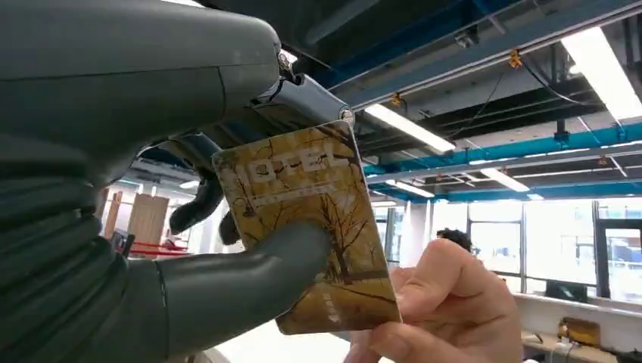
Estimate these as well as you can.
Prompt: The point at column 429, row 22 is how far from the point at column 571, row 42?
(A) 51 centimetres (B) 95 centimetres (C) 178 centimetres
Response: B

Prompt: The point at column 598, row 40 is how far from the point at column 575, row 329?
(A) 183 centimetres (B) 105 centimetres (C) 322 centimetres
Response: A

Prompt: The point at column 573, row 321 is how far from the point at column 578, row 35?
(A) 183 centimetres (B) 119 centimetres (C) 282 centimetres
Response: A

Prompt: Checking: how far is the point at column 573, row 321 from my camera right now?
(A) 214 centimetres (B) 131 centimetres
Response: A

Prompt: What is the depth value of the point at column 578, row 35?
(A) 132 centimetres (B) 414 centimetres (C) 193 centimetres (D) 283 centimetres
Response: C

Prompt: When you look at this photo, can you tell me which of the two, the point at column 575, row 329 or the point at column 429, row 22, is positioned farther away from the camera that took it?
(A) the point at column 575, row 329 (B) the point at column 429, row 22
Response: B

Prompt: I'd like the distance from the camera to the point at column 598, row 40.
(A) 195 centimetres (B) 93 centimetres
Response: A

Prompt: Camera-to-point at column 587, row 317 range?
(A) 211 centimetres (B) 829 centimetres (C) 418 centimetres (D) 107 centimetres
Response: A

